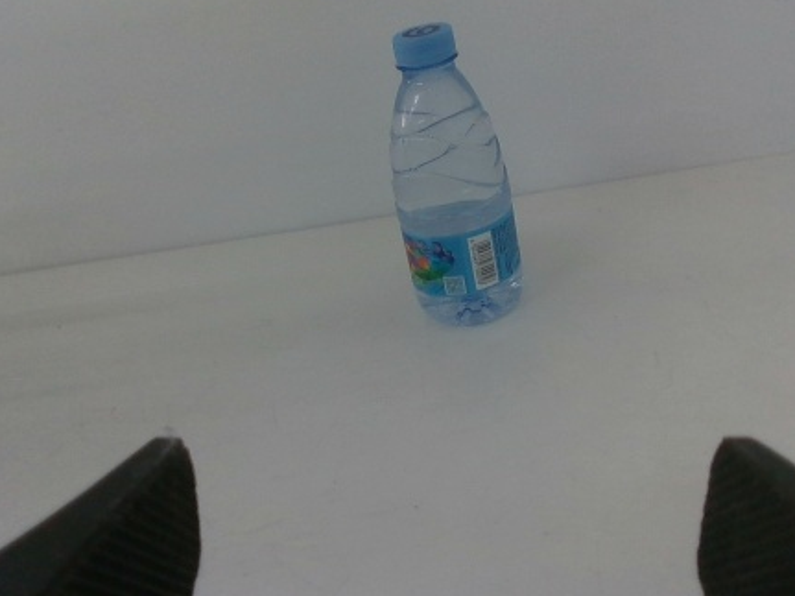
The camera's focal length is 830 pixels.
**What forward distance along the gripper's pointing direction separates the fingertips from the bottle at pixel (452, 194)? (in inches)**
13.4 in

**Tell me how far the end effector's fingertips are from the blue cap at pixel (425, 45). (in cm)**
34.5 cm

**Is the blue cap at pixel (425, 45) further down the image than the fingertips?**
no

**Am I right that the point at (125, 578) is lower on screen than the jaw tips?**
yes

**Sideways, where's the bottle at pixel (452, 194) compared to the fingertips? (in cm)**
right 1.9 cm

